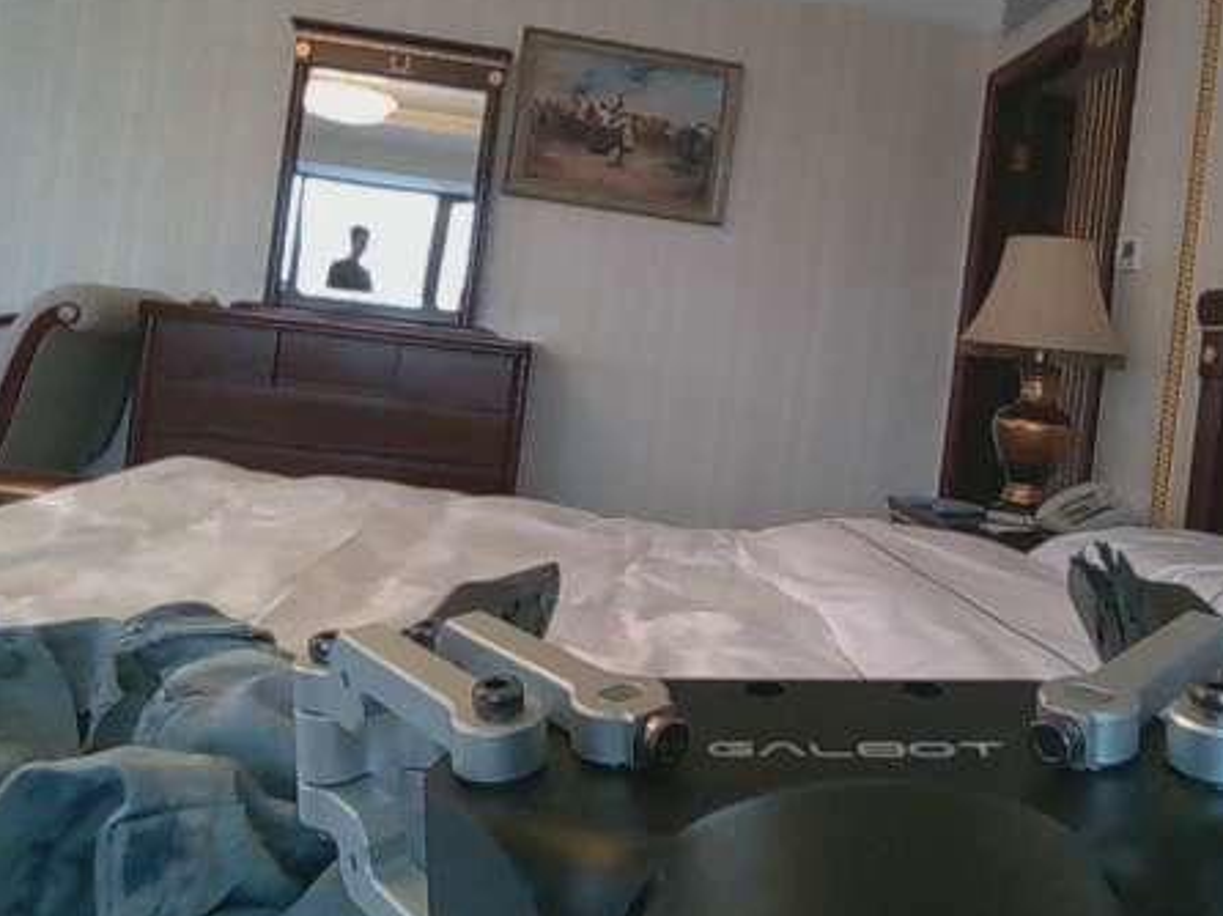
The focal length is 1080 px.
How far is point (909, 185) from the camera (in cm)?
411.8
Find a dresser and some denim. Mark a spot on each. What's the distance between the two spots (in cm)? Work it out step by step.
Dresser: pixel (245, 385), depth: about 325.2 cm
Denim: pixel (105, 763), depth: about 40.2 cm
Difference in the image plane: about 133.3 cm
Depth difference = 325.2 - 40.2 = 285.0 cm
Straight-line distance = sqrt(difference in the image plane^2 + depth difference^2) = sqrt(133.3^2 + 285.0^2) = 314.6 cm
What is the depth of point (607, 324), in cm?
392.0
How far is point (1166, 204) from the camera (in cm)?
274.8
